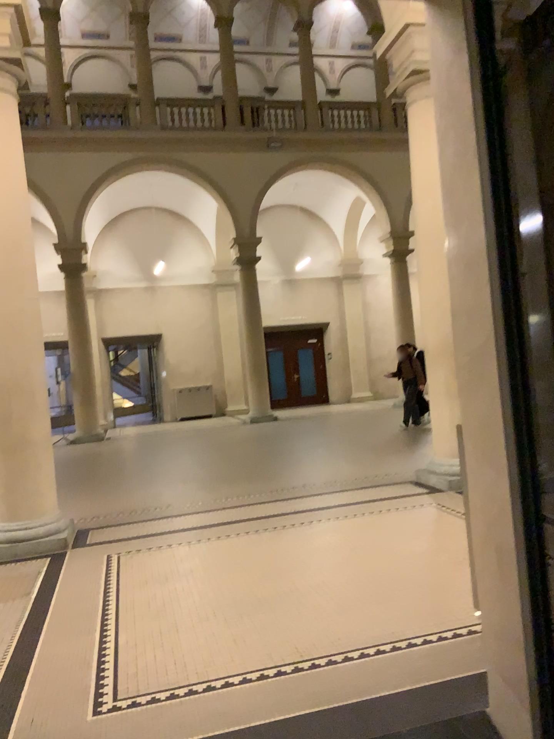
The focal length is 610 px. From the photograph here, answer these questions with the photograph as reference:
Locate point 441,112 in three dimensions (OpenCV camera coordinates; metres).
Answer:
(0.58, -0.87, 2.16)

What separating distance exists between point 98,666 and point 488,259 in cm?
255

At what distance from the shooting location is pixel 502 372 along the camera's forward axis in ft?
5.03

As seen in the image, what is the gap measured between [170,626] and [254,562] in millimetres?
1017

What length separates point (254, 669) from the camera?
107 inches

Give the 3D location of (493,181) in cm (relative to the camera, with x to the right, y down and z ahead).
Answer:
(52, -43, 148)

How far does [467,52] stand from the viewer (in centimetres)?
170

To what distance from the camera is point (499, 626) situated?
2.38 metres

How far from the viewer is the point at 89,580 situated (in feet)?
13.5

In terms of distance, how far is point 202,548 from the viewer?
15.2 feet

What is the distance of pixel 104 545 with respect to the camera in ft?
16.1

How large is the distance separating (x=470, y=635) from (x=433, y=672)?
1.18 ft

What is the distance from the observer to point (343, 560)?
13.4 ft

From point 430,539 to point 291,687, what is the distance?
2056mm

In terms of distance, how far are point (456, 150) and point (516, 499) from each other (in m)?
1.17

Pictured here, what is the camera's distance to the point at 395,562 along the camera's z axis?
3.94 m

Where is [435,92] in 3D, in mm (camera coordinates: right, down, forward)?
(576, -968, 2211)

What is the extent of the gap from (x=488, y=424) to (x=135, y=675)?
1.92m
